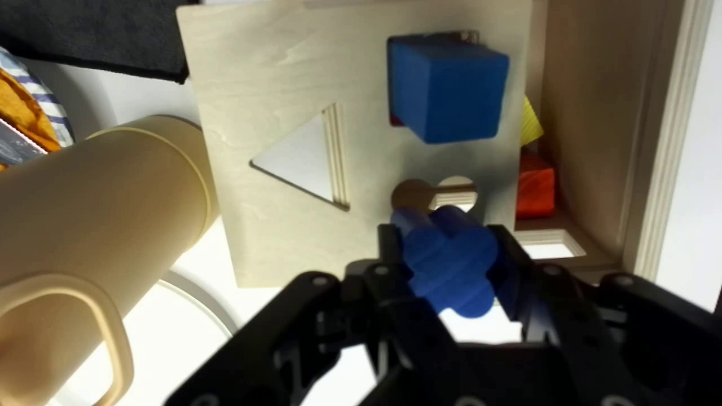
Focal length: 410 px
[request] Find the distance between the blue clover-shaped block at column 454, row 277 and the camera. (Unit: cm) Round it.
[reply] Looks like 14 cm.
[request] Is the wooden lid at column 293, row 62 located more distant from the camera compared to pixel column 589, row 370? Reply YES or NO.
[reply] YES.
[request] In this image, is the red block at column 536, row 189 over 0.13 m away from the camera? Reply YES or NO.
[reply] YES.
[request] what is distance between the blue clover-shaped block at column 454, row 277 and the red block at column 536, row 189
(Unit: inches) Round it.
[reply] Looks like 5 in.
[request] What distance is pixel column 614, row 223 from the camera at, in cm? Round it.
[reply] 20 cm.
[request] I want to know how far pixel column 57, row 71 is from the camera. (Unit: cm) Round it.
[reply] About 30 cm from the camera.
